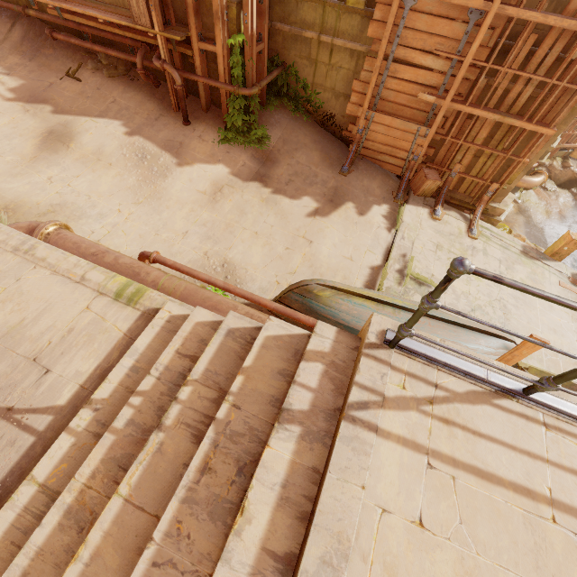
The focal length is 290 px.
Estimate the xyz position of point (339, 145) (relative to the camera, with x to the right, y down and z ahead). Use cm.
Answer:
(168, -471, 950)

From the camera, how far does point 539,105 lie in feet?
23.6

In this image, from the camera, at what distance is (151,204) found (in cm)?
716

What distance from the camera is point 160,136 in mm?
8078

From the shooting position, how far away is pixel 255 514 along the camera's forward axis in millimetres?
1815

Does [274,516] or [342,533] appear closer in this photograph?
[342,533]

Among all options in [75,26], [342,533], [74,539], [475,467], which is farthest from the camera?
[75,26]

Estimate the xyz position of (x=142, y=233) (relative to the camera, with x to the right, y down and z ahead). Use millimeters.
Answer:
(-3405, -1275, 6746)

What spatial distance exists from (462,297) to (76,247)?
8.77 meters

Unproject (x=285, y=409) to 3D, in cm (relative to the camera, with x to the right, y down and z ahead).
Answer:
(-2, 92, 218)

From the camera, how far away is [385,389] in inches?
85.5

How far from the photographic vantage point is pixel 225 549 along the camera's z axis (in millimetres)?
1711

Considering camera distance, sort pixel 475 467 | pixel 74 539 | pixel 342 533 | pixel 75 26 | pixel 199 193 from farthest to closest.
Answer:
1. pixel 75 26
2. pixel 199 193
3. pixel 74 539
4. pixel 475 467
5. pixel 342 533

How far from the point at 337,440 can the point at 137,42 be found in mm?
10766

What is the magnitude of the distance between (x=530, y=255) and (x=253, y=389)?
34.5ft

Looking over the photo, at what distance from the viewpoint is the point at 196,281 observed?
629 cm

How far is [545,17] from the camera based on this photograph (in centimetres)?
592

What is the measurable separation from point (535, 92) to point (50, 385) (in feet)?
36.5

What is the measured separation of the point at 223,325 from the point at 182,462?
1.27m

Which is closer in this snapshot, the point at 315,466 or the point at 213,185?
the point at 315,466

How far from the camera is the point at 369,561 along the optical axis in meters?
1.62

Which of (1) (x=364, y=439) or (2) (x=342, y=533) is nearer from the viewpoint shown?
(2) (x=342, y=533)

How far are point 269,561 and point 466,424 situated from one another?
5.20 ft
